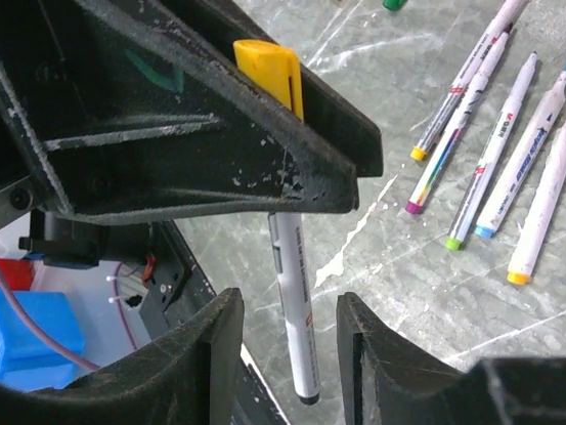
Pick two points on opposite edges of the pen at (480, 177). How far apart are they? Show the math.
Actual span ≈ 12.9 cm
Endpoints: (450, 249), (535, 53)
Apparent span = sqrt((535 - 450)^2 + (249 - 53)^2) = 214 px
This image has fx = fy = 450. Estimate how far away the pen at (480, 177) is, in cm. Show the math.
Depth = focal length * actual span / apparent span = 450 * 12.9 / 214 = 27.1 cm
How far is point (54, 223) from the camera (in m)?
0.44
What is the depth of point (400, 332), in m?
0.32
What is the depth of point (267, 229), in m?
0.42
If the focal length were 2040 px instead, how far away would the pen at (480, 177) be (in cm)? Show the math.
Depth = focal length * actual span / apparent span = 2040 * 12.9 / 214 = 123.0 cm
